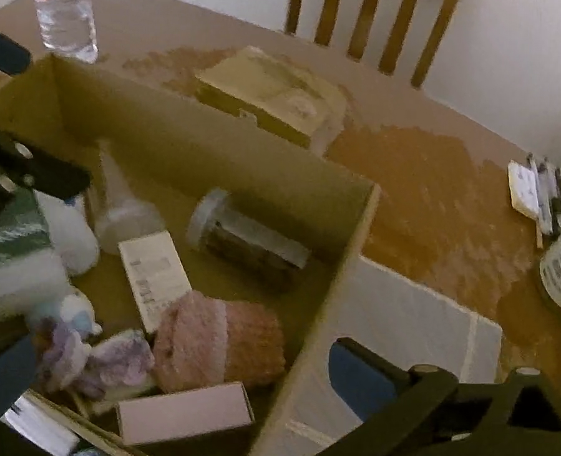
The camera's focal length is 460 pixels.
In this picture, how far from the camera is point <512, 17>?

Roughly 87.0 centimeters.

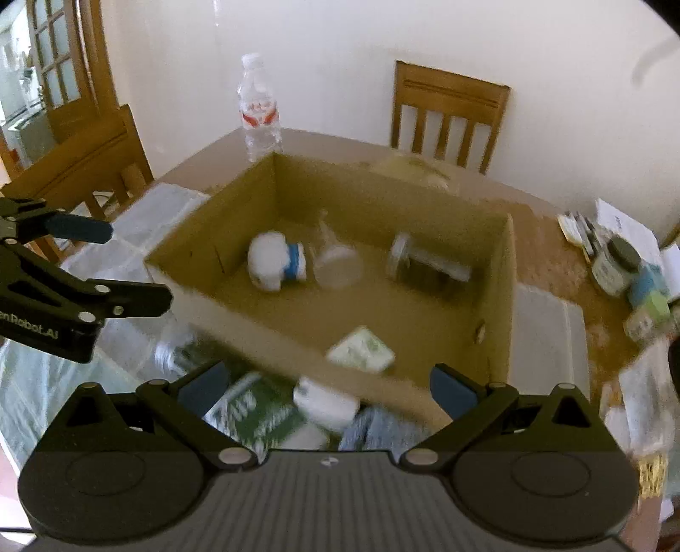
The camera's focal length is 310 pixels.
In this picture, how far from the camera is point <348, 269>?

Roughly 33.2 centimeters.

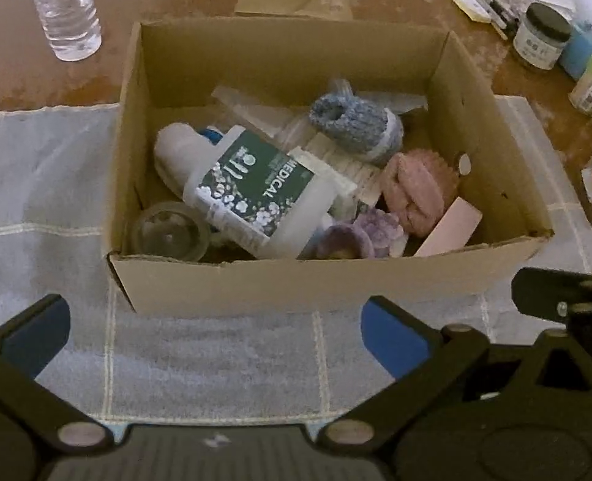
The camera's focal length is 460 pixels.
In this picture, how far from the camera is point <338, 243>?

Roughly 31.0 centimeters.

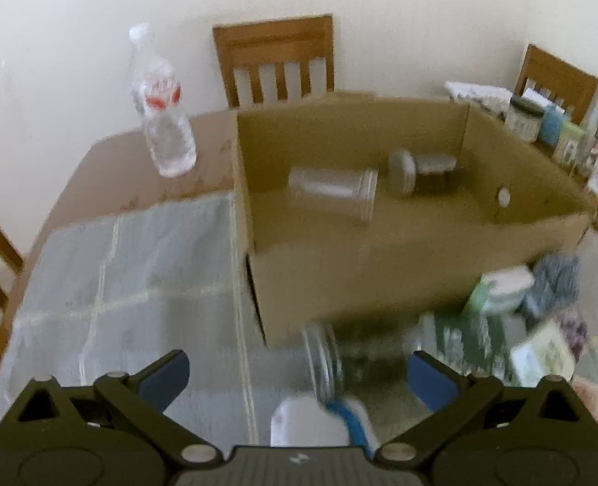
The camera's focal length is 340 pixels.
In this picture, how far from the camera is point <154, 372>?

Roughly 10.3 centimeters.

